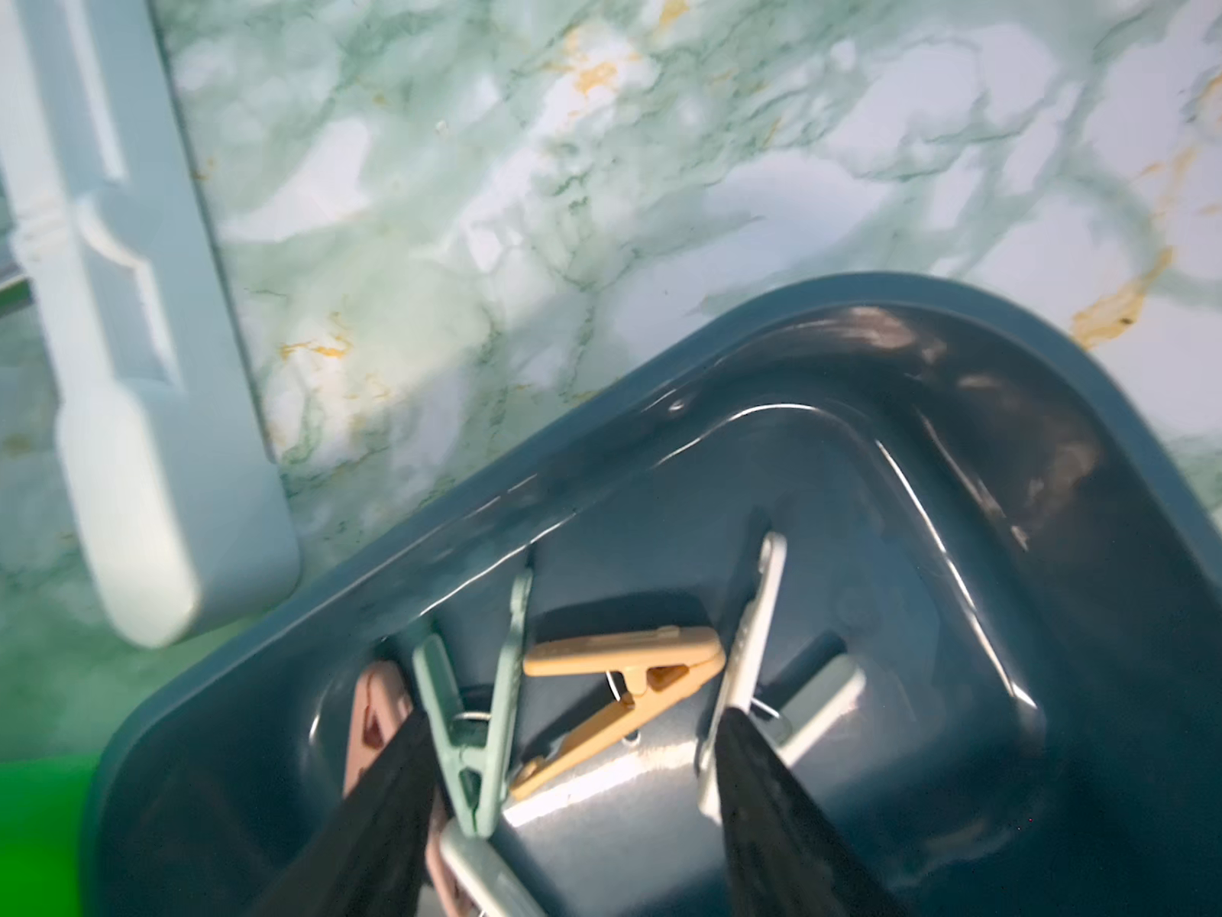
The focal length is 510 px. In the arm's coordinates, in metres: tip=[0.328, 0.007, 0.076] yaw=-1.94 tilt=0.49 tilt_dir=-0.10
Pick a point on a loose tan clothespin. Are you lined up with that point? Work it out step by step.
Loose tan clothespin: at (660, 684)
Where the gripper would land: (589, 632)
Error right in the picture ≈ 0.021 m
Error up in the picture ≈ -0.012 m
Picture right, in the arm's axes = (cos(yaw), sin(yaw)) = (cos(-1.94), sin(-1.94)) = (-0.361, -0.933)
Picture up, in the arm's axes = (-sin(yaw), cos(yaw)) = (0.933, -0.361)
Move = error right × picture right + error up × picture up = 0.021 × (-0.361, -0.933) + (-0.012) × (0.933, -0.361) = (-0.019, -0.015) m
Goal = tip + move = (0.328, 0.007) + (-0.019, -0.015) = (0.309, -0.008) m
Length of the move = √((-0.019)² + (-0.015)²) = 0.024 m
Lined up (within 0.02 m)? 0.024 ≥ 0.02, so no
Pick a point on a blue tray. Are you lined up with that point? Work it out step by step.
Blue tray: at (989, 381)
Where the gripper would land: (589, 632)
Error right in the picture ≈ 0.084 m
Error up in the picture ≈ 0.063 m
Picture right, in the arm's axes = (cos(yaw), sin(yaw)) = (cos(-1.94), sin(-1.94)) = (-0.361, -0.933)
Picture up, in the arm's axes = (-sin(yaw), cos(yaw)) = (0.933, -0.361)
Move = error right × picture right + error up × picture up = 0.084 × (-0.361, -0.933) + 0.063 × (0.933, -0.361) = (0.028, -0.101) m
Goal = tip + move = (0.328, 0.007) + (0.028, -0.101) = (0.356, -0.094) m
Length of the move = √(0.028² + (-0.101)²) = 0.105 m
Lined up (within 0.02 m)? 0.105 ≥ 0.02, so no
